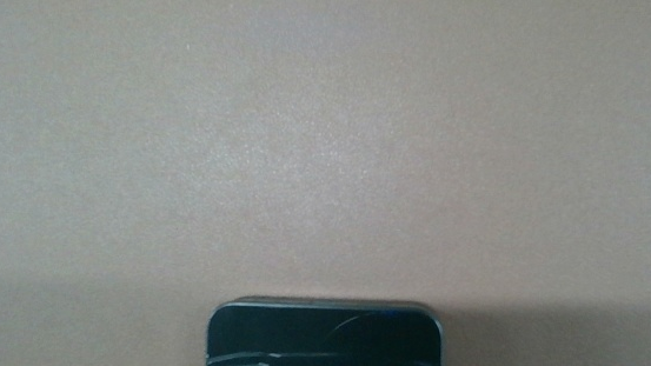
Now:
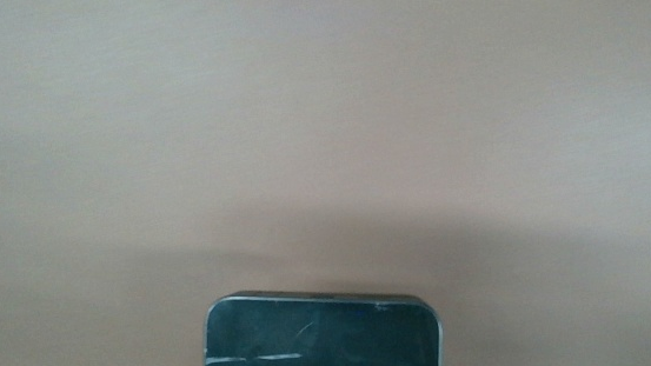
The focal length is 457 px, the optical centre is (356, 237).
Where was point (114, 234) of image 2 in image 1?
[446, 101]
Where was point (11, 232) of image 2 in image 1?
[303, 119]
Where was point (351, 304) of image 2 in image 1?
moved
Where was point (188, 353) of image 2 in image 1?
[572, 275]
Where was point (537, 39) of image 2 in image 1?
out of view
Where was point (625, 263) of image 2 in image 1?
out of view
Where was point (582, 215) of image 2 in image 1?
out of view
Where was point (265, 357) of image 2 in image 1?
moved
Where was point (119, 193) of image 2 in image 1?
[449, 41]
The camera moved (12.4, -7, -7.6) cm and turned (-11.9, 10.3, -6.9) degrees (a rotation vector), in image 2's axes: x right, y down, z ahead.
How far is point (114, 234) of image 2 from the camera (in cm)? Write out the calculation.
Same point in image 1: (446, 101)
Lens distortion: small
With the camera's turn undone = (446, 101) rotated by (11.9, -10.3, 6.9) degrees = (389, 2)
Disparity in x = 389 - 114 = 275 px
Pixels from centre = 389 - 356 = 33 px
Depth = (focal length * move right - pixels from centre * move ahead) / disparity = (457 * 12.4 - 33 * (-7.6)) / 275 = (5666.8 - (-250.8)) / 275 = 5917.6 / 275 = 21.5 cm
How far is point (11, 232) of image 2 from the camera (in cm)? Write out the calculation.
Same point in image 1: (303, 119)
Lens distortion: small
With the camera's turn undone = (303, 119) rotated by (11.9, -10.3, 6.9) degrees = (232, -8)
Disparity in y = -8 - 232 = -240 px
Pixels from centre = -8 - 237 = -245 px
Depth = (focal length * move down - pixels from centre * move ahead) / disparity = (457 * (-7) - (-245) * (-7.6)) / (-240) = (-3199 - 1862) / (-240) = -5061 / (-240) = 21.1 cm
